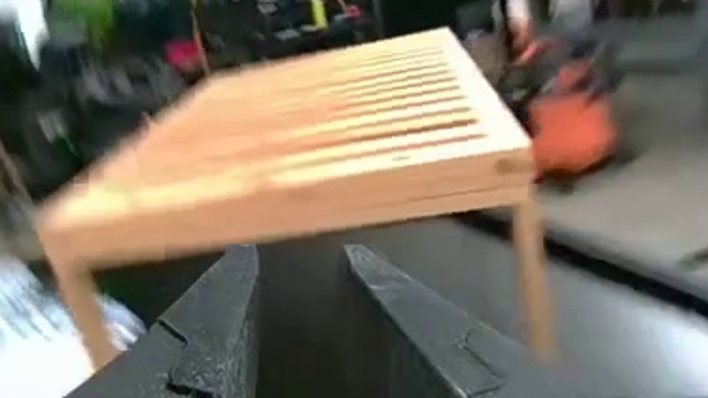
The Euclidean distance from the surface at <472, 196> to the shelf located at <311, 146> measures 0.095 m.
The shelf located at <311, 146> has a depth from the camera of 0.344 m.
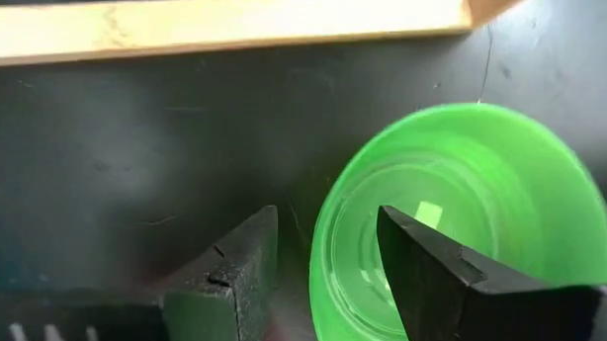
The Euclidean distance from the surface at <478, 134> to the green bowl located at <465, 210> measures 0.037 m.
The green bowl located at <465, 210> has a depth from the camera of 0.155 m.
